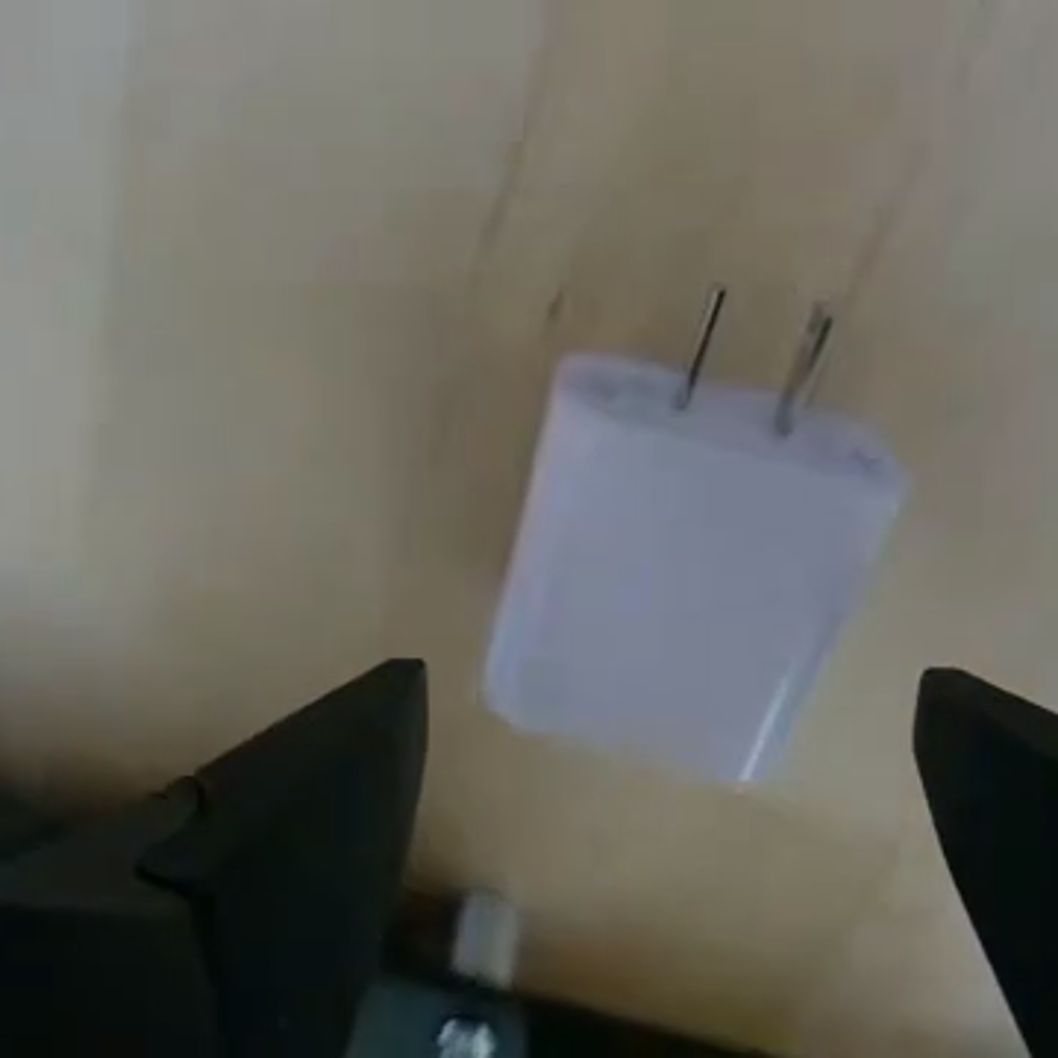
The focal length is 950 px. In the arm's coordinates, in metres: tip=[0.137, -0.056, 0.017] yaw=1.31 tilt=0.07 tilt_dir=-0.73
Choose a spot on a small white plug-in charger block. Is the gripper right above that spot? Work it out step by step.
Small white plug-in charger block: at (692, 568)
Going straight down, the gripper lands at: (664, 680)
Offset right in the picture ≈ 0.002 m
Offset up in the picture ≈ 0.015 m
Picture right, in the arm's axes = (cos(yaw), sin(yaw)) = (cos(1.31), sin(1.31)) = (0.258, 0.966)
Picture up, in the arm's axes = (-sin(yaw), cos(yaw)) = (-0.966, 0.258)
Move = offset right × picture right + offset up × picture up = 0.002 × (0.258, 0.966) + 0.015 × (-0.966, 0.258) = (-0.014, 0.006) m
Target = tip + move = (0.137, -0.056) + (-0.014, 0.006) = (0.123, -0.050) m
Length of the move = √((-0.014)² + 0.006²) = 0.015 m
Lined up (within 0.02 m)? 0.015 < 0.02, so yes
